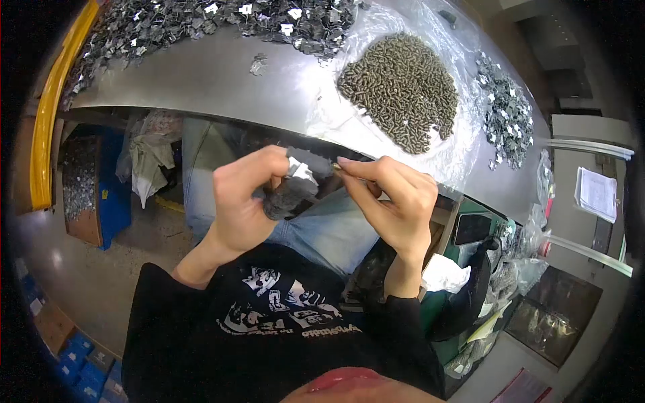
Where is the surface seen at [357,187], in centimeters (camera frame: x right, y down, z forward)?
(3.2, -1.9, 20.6)

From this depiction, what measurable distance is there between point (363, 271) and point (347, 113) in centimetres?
39.5

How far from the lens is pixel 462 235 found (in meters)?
0.40

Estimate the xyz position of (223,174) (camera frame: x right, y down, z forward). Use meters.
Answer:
(-0.085, -0.027, 0.157)

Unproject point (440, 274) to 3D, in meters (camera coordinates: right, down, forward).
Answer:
(0.263, 0.155, 0.400)

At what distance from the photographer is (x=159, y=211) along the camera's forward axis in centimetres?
91.0

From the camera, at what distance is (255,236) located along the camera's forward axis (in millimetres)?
191

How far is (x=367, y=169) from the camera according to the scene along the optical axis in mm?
180

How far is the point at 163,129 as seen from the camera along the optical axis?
45.8 cm

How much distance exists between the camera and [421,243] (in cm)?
22.2

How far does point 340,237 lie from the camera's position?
0.53 m

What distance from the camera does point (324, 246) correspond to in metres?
0.51

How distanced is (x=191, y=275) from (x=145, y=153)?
0.47 meters

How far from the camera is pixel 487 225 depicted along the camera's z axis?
1.383 ft

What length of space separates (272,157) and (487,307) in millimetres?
762
